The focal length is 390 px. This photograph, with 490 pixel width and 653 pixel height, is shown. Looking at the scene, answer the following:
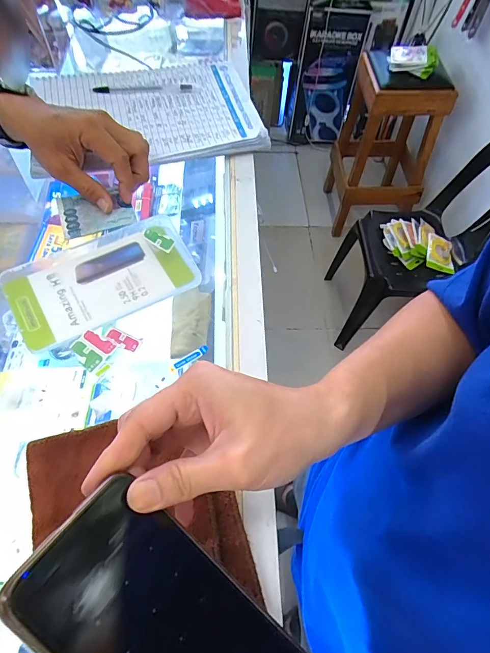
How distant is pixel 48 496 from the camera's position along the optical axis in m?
0.285

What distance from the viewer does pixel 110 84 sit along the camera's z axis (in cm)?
57.1

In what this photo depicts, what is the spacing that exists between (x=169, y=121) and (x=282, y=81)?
2125mm

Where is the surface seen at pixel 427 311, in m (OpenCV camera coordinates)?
(0.161, -0.013, 0.342)

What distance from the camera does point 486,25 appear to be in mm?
1516

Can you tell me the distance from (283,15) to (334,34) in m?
0.288

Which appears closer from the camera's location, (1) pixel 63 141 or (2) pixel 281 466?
(2) pixel 281 466

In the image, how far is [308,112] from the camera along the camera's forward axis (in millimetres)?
2332

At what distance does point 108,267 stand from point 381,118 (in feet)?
5.712

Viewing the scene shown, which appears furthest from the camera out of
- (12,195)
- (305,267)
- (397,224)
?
(305,267)

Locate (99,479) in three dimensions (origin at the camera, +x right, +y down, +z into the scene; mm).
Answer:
(-80, 84, 214)

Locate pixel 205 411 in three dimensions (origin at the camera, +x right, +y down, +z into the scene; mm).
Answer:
(-23, 49, 224)

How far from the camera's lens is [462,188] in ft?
4.607

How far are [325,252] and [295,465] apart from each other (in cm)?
185.2

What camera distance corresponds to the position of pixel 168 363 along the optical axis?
0.575 metres

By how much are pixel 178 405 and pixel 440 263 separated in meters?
1.395

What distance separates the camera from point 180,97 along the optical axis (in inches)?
22.12

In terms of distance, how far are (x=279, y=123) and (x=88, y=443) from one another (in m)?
2.600

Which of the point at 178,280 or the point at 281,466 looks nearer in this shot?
the point at 281,466

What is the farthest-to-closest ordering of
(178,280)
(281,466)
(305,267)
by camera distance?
(305,267)
(178,280)
(281,466)

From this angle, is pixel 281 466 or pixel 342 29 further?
pixel 342 29

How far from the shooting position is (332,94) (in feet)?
7.401

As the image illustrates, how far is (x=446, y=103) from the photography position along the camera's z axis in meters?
1.496
